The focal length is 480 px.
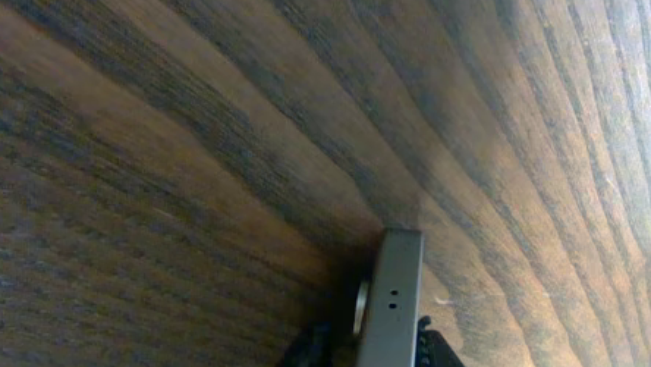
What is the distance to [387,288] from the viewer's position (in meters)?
0.084

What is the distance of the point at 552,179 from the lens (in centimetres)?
12.6

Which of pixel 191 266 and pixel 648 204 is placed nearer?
pixel 191 266

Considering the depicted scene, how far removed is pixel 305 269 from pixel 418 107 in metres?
0.038

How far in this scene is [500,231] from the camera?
0.402 ft

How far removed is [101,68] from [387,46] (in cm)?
4.4

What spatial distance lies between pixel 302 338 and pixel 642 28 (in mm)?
119

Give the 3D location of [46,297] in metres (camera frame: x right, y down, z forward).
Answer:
(-0.038, 0.016, 0.070)

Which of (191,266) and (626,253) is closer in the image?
(191,266)

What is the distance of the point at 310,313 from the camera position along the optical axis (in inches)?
3.85

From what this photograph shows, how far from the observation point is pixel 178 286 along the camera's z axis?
0.080 meters

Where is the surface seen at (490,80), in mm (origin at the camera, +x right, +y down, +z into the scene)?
(35, -22, 97)

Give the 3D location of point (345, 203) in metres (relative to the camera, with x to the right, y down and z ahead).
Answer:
(0.004, 0.004, 0.091)

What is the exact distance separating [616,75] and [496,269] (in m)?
0.063

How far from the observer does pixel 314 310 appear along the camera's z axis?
0.322ft

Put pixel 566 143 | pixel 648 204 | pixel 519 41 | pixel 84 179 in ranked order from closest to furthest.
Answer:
pixel 84 179, pixel 519 41, pixel 566 143, pixel 648 204

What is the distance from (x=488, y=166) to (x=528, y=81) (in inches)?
0.84

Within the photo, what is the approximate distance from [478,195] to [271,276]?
0.176ft

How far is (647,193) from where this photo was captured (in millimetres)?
165

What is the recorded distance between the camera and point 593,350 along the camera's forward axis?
202 mm

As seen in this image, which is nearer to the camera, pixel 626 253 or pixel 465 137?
pixel 465 137

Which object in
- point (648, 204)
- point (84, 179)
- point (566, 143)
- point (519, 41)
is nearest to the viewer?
point (84, 179)

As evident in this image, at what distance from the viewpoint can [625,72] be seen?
124 millimetres
